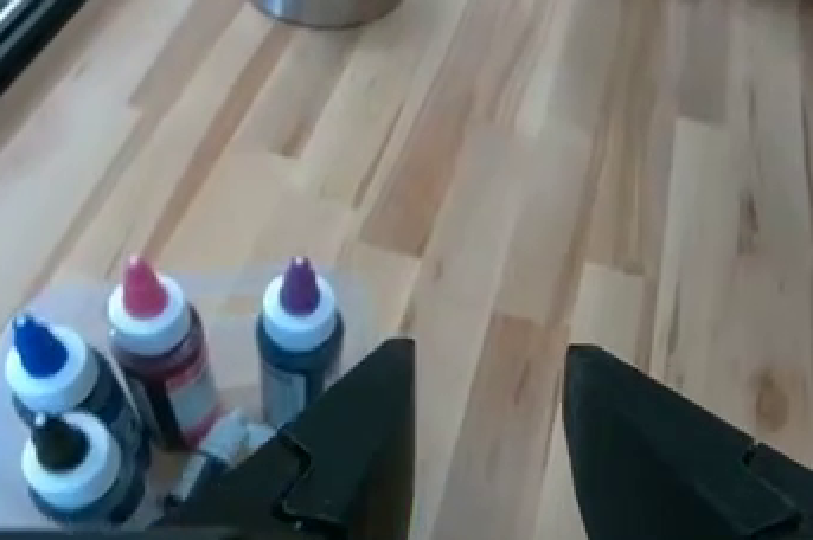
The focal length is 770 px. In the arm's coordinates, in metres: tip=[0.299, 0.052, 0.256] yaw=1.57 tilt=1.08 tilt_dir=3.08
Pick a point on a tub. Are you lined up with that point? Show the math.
Tub: pixel (3, 467)
Where the gripper would land if it went straight down: below the picture
Error right in the picture ≈ -0.177 m
Error up in the picture ≈ 0.095 m
Picture right, in the arm's axes = (cos(yaw), sin(yaw)) = (cos(1.57), sin(1.57)) = (0.001, 1.000)
Picture up, in the arm's axes = (-sin(yaw), cos(yaw)) = (-1.000, 0.001)
Move = error right · picture right + error up · picture up = -0.177 · (0.001, 1.000) + 0.095 · (-1.000, 0.001) = (-0.095, -0.177) m
Target = tip + move = (0.299, 0.052) + (-0.095, -0.177) = (0.204, -0.125) m
Length of the move = √((-0.095)² + (-0.177)²) = 0.201 m
Lined up (within 0.02 m)? 0.201 ≥ 0.02, so no
